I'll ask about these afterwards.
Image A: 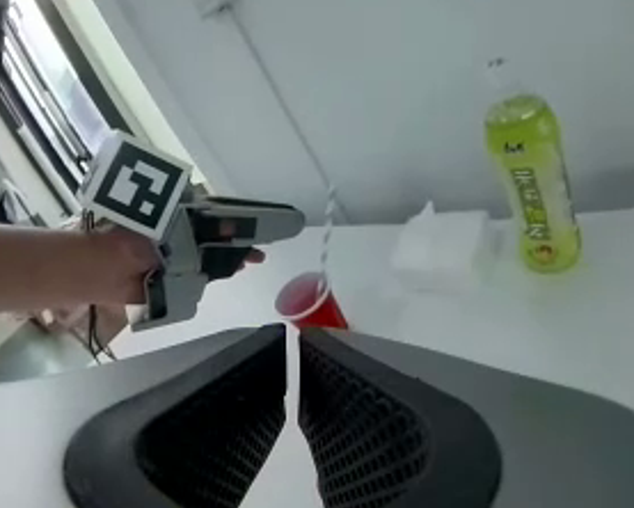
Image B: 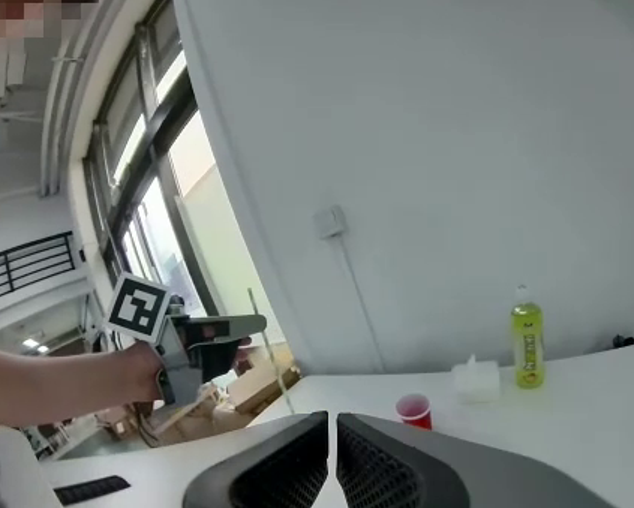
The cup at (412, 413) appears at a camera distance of 333 millimetres.
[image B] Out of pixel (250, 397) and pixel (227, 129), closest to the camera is pixel (250, 397).
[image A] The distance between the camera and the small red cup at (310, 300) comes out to 406 millimetres.
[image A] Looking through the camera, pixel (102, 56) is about 1228 millimetres away.
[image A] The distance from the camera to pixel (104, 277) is 257 millimetres.
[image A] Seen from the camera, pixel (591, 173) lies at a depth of 431 millimetres.
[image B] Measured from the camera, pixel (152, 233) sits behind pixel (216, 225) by 491 millimetres.
